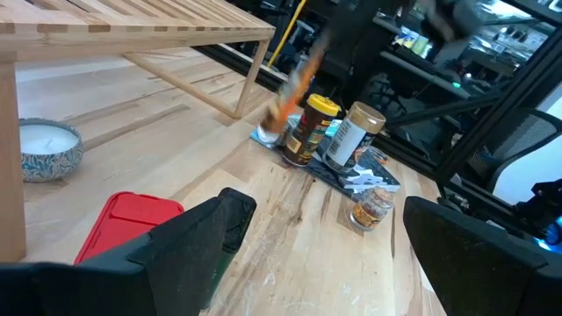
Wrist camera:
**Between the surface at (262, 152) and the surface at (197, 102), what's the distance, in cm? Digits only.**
16

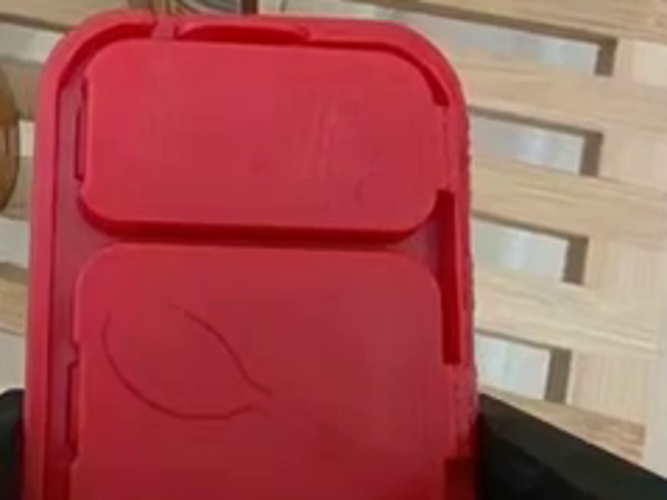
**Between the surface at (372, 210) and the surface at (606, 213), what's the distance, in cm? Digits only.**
13

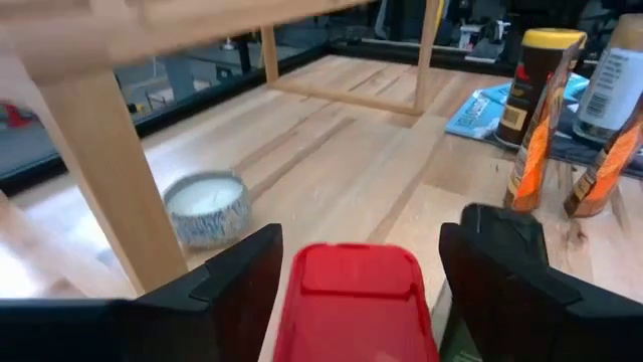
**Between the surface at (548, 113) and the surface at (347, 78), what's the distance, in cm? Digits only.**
41

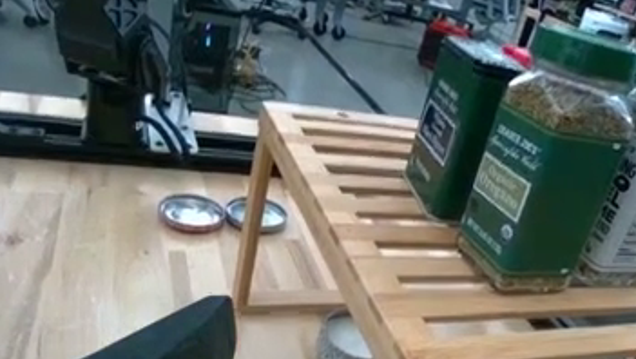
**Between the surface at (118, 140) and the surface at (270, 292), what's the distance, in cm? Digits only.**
28

